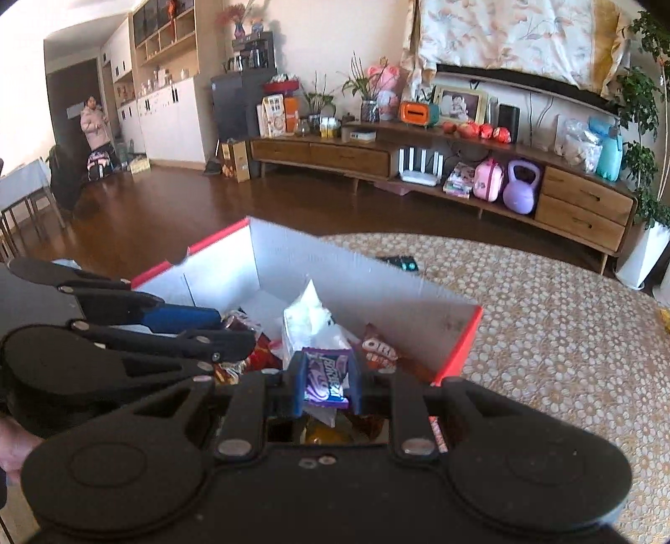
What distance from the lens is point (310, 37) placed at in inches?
68.94

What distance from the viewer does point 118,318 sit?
0.15 m

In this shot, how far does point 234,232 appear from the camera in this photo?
351 millimetres

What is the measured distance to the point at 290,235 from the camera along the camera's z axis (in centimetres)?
32.9

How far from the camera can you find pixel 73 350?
0.278ft

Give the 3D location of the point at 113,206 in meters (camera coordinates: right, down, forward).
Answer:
(-2.015, -0.736, 2.369)

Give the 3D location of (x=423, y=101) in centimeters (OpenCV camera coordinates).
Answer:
(54.4, -104.4, 150.2)

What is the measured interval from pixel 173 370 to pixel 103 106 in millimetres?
5475

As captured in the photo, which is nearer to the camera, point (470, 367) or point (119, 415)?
point (119, 415)

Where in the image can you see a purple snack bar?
(327,379)

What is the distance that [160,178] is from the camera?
2.79 metres

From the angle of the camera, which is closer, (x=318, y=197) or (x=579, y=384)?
(x=579, y=384)

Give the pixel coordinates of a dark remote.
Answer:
[402, 264]

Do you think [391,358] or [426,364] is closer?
[391,358]

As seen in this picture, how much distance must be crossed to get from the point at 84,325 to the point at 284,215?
1.76m

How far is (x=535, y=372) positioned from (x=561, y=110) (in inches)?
66.93

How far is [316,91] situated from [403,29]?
83.6 cm

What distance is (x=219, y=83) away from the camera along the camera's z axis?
6.658 feet

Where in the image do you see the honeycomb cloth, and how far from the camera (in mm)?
(565,335), 317 mm

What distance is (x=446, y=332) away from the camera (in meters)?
0.25
